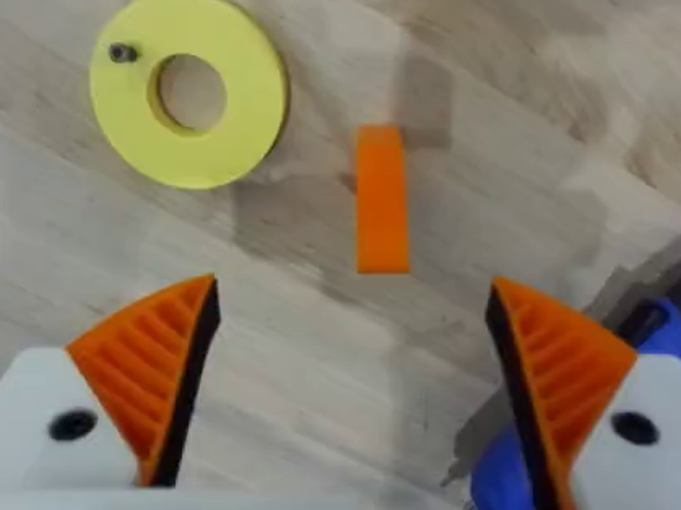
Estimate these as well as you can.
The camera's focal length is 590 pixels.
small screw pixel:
(117,51)
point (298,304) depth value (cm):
33.1
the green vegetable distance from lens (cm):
not found
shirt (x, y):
not visible
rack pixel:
not found
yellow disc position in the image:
(189,88)
